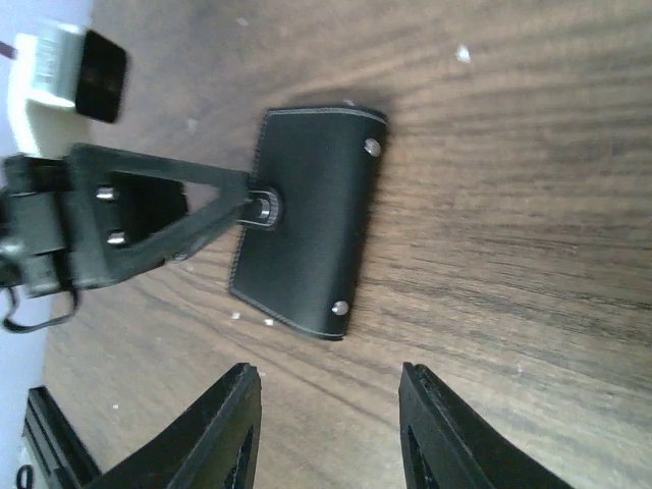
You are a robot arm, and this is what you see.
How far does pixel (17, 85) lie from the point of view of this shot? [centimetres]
Around 18.6 cm
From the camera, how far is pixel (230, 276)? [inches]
Around 9.3 in
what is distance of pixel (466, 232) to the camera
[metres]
Around 0.153 m
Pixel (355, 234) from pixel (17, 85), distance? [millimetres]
Around 174 mm
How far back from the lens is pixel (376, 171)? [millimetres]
Around 181 mm
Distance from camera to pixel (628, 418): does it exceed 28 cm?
No
